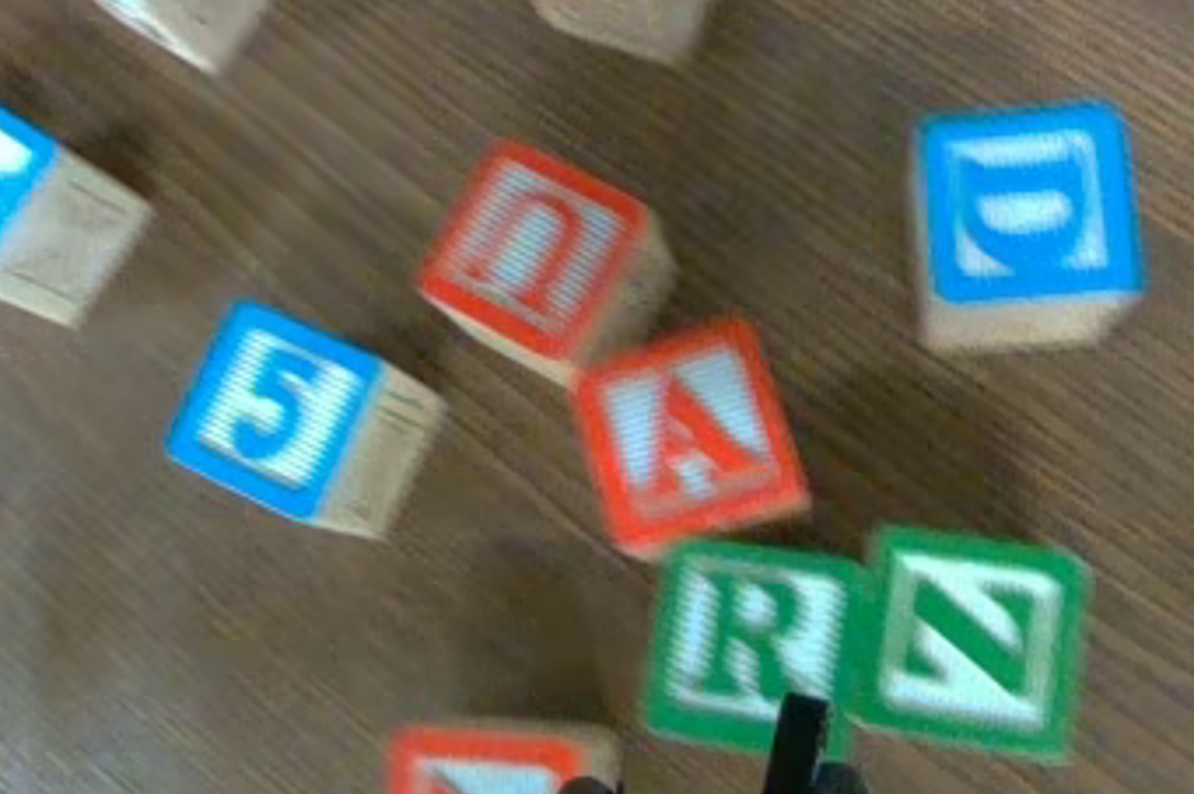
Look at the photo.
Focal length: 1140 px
the red-faced cube located at (691, 449) how wide
[inches]
1.2 in

At what distance from the camera does the red-faced cube located at (691, 449) appear? [inches]
6.9 in

